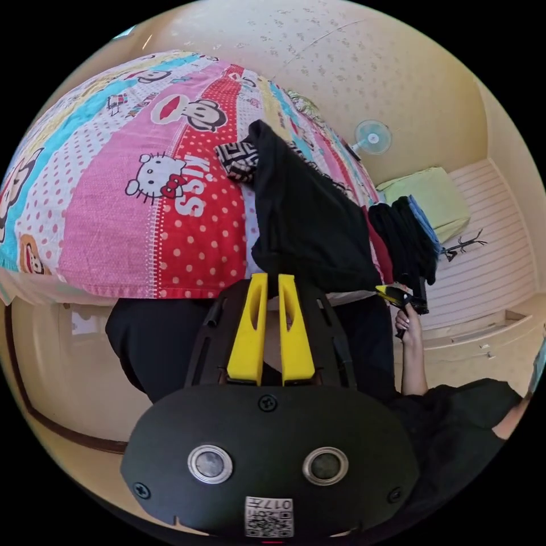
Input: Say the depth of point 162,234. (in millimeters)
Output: 142 millimetres
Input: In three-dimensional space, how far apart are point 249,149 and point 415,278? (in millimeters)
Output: 743 millimetres
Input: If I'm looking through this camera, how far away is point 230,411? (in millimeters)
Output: 42 millimetres
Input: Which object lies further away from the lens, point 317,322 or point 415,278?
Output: point 415,278
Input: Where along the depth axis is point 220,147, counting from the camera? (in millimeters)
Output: 202 millimetres
